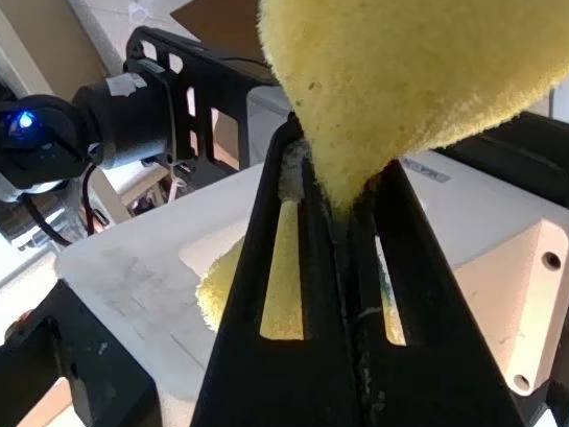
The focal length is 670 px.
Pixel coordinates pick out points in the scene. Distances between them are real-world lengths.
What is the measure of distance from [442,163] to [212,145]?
27.2 cm

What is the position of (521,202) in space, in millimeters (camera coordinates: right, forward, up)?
(143, 410, 7)

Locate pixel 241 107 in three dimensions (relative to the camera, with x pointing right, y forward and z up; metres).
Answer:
(-0.039, 0.594, 0.095)

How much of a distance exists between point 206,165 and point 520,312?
35.3cm

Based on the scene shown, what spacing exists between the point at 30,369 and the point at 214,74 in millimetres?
353

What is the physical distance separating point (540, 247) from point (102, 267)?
251 mm

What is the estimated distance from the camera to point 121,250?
362 mm

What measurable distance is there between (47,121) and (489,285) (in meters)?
0.416

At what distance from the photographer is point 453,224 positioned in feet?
1.280

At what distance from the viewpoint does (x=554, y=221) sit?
0.394 metres

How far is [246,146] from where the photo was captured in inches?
23.75

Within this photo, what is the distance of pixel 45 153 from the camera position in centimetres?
60.2

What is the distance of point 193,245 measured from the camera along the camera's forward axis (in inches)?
14.45

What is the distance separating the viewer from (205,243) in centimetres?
36.8

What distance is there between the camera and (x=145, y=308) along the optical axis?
32.4cm

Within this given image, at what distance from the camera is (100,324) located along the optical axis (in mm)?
317

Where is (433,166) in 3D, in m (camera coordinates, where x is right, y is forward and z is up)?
(0.098, 0.445, 0.032)
